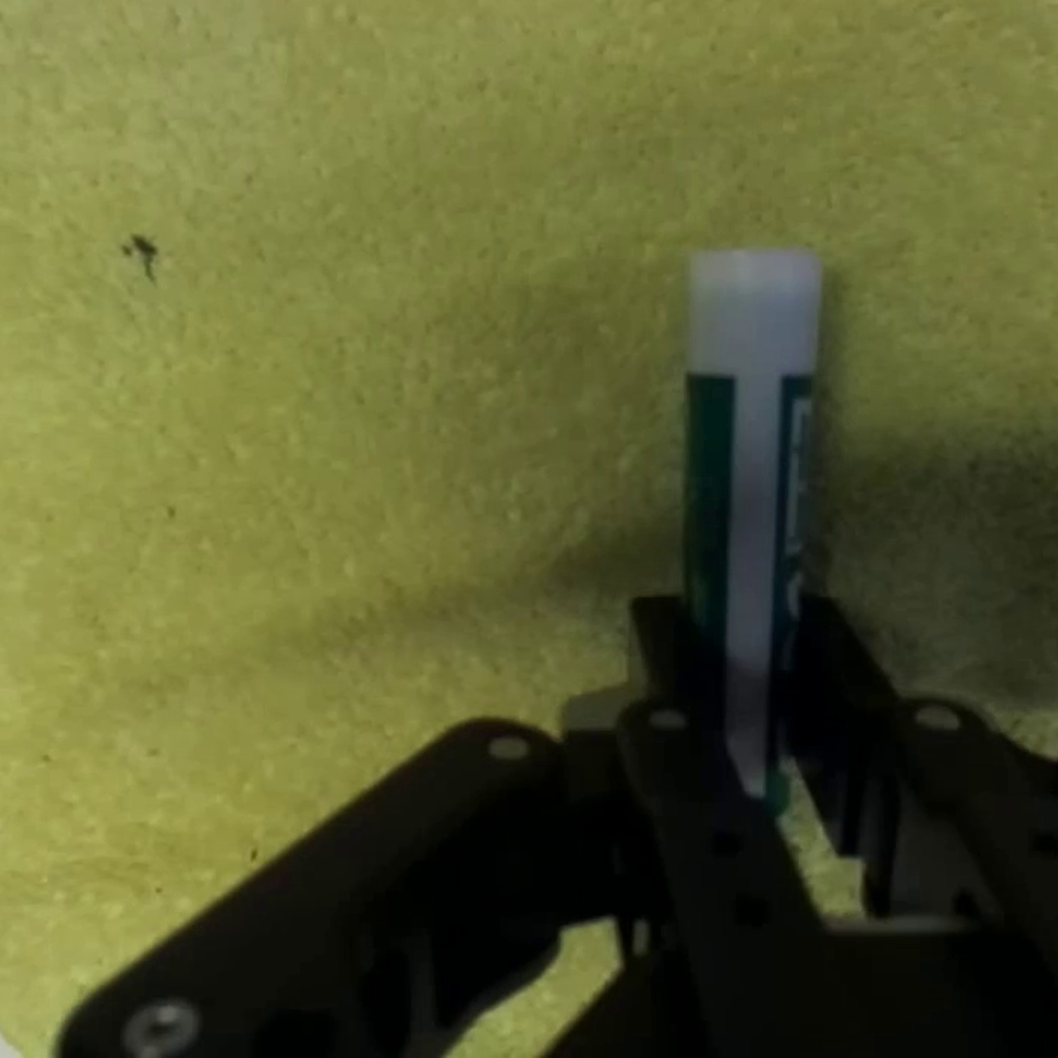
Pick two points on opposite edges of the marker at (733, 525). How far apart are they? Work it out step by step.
Real size: about 1.6 cm
Edge pixels: (683, 524), (798, 528)
Size in the image = sqrt((798 - 683)^2 + (528 - 524)^2) = 115 px
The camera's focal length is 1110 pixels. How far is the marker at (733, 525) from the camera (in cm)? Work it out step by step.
Depth = focal length * real size / size in the image = 1110 * 1.6 / 115 = 15.4 cm
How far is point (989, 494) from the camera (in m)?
0.163
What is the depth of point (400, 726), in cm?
18.6
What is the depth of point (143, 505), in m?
0.188
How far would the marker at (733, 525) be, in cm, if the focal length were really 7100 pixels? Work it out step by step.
Depth = focal length * real size / size in the image = 7100 * 1.6 / 115 = 98.8 cm
